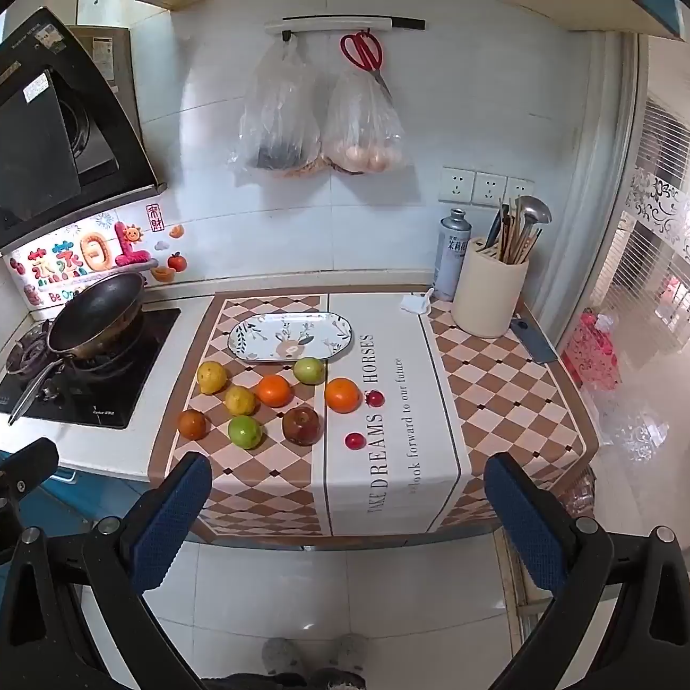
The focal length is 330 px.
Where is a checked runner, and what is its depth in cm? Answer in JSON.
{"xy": [265, 494], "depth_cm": 51.2}
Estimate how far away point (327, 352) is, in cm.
69.5
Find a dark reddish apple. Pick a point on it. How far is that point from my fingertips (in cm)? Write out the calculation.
Where the fingertips would meet: pixel (350, 451), depth ≈ 12.9 cm
Dark reddish apple: pixel (301, 426), depth ≈ 52.0 cm
Forward = object depth - fingertip depth = 52.0 - 12.9 = 39.1 cm
Right of the fingertips ≈ -7.6 cm
Down from the fingertips ≈ 7.0 cm
Straight-line distance = √(forward² + right² + down²) = √(39.1² + (-7.6)² + 7.0²) = 40.4 cm
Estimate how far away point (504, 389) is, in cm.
62.4
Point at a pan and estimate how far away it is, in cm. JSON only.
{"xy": [98, 319], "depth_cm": 70.3}
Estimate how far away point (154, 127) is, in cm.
52.2
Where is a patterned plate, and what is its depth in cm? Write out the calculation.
Location: (292, 336)
Opposite edges: (227, 339), (353, 336)
Apparent span = √((353 - 227)² + (339 - 336)²) = 126 px
Real span ≈ 28.3 cm
Distance = focal length × real span / apparent span = 330 × 28.3 / 126 = 74.1 cm
